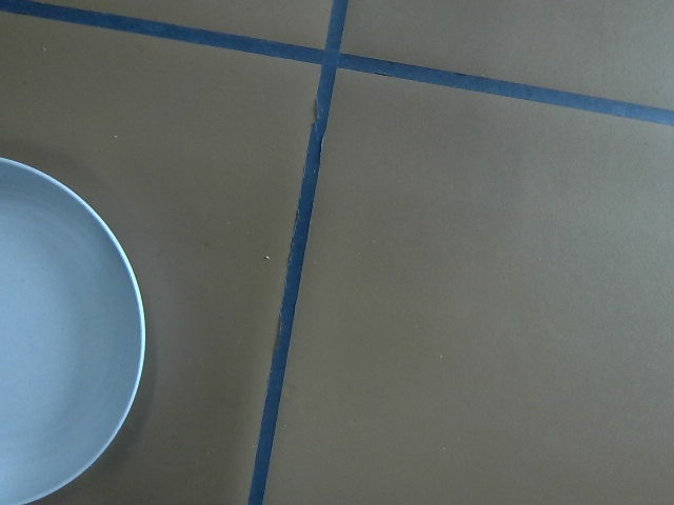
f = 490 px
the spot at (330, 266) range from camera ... 13 inches
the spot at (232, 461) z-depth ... 13 inches
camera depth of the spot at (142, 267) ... 13 inches
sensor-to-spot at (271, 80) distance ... 13 inches
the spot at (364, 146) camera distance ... 13 inches
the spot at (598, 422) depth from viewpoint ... 13 inches
